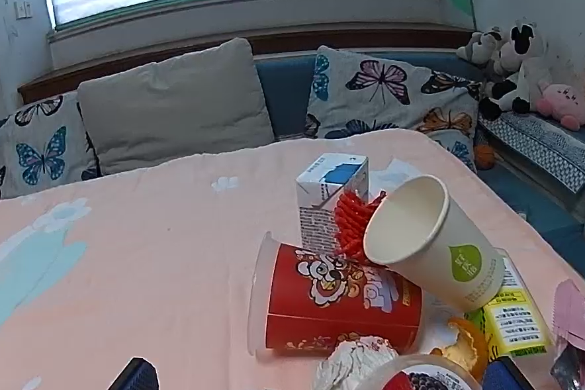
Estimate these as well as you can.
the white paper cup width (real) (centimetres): 5.3
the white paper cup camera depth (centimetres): 23.7
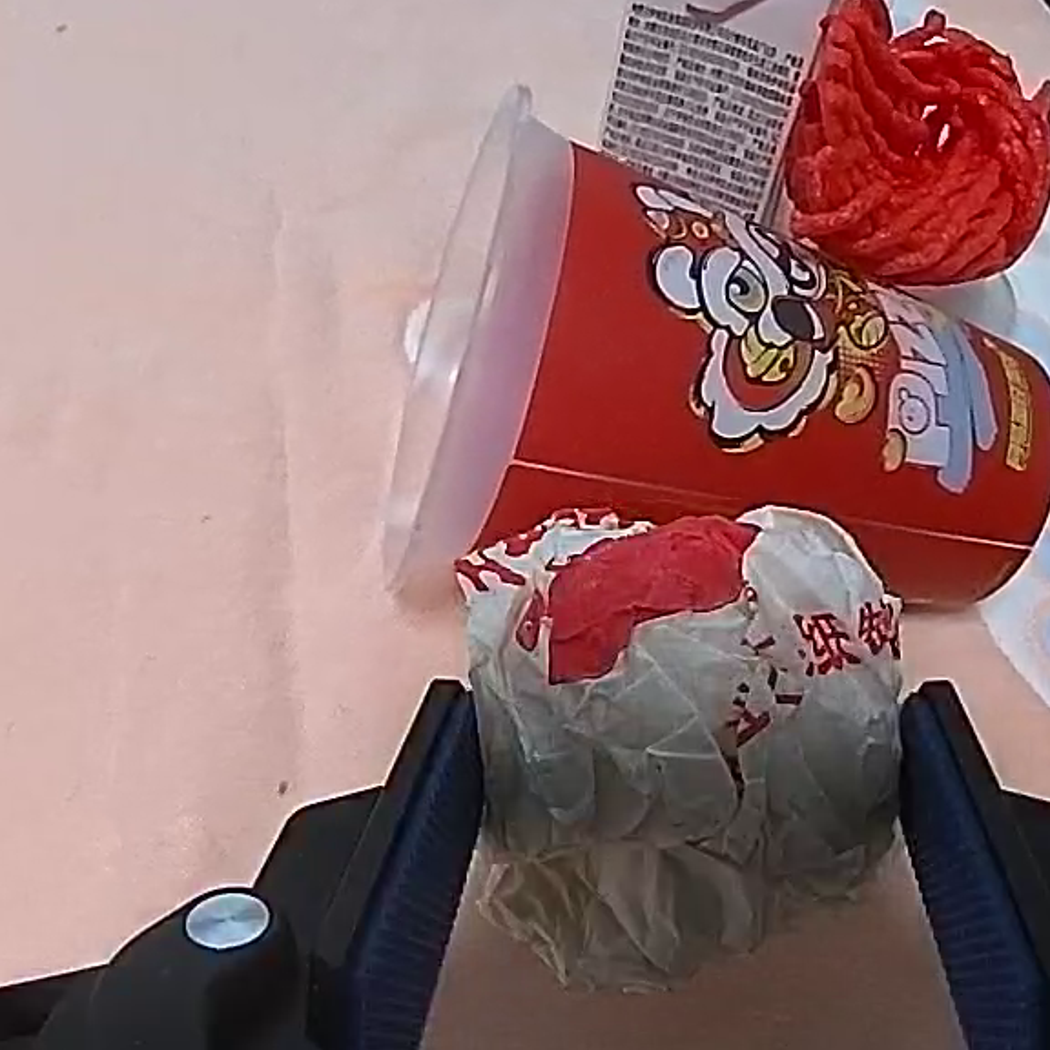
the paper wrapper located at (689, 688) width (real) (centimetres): 4.3
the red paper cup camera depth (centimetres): 16.8
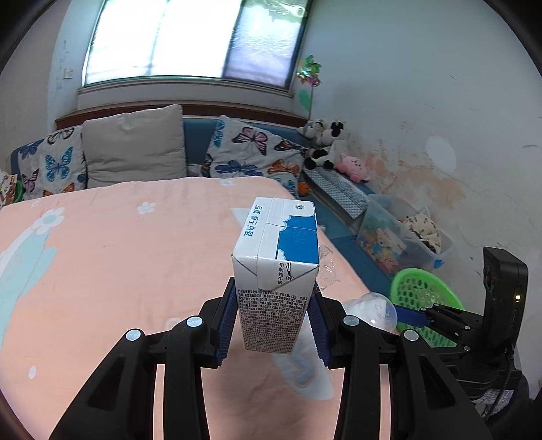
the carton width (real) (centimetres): 3.8
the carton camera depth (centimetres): 9.4
